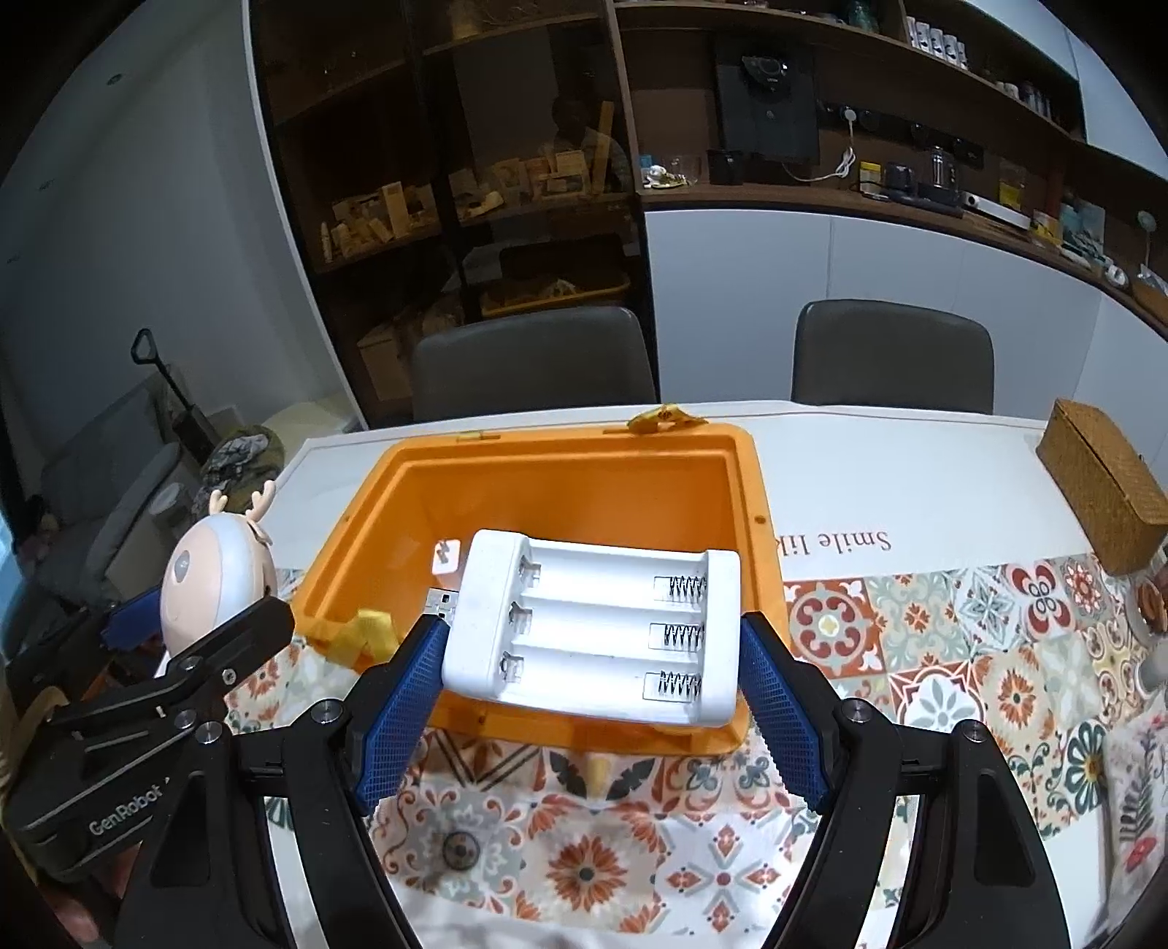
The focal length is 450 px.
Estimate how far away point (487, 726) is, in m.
0.303
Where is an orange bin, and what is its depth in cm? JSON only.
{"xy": [744, 511], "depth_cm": 26.0}
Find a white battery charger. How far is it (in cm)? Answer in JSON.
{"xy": [596, 627], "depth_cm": 11.3}
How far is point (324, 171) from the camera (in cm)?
81.8
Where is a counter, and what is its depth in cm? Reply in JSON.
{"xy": [912, 467], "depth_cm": 45.4}
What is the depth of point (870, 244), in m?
0.714
